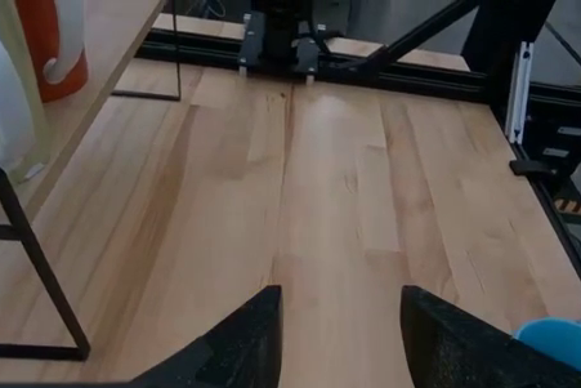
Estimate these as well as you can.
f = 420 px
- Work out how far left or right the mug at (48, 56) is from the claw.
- 179 millimeters to the left.
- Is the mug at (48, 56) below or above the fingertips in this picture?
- The mug at (48, 56) appears above the fingertips in the picture.
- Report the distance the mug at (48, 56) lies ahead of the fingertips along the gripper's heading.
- 192 millimeters forward.
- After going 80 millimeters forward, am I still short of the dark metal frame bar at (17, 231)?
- Yes
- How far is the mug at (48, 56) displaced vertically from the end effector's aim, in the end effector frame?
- Roughly 74 millimeters up.
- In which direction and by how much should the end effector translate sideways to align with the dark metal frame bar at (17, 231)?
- Close to 170 millimeters to the left.
